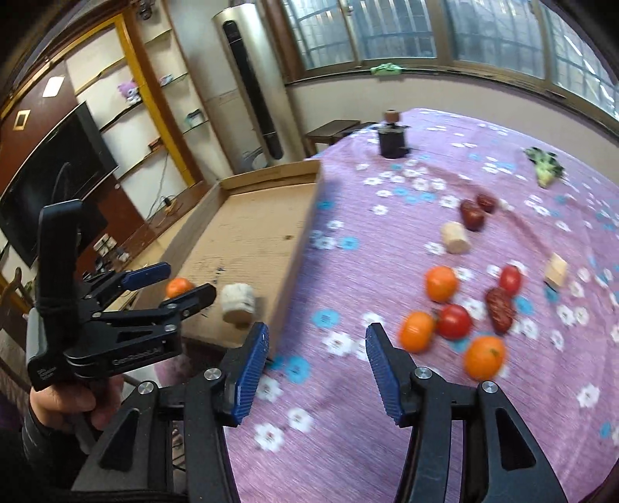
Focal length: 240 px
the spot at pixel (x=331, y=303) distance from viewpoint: 0.2 metres
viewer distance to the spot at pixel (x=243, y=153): 2.0 metres
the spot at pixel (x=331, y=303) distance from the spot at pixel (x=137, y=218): 2.1 metres
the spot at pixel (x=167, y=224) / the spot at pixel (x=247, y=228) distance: 1.5 metres
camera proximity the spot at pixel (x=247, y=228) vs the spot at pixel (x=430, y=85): the spot at pixel (x=247, y=228)
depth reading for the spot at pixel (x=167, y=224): 1.5 metres
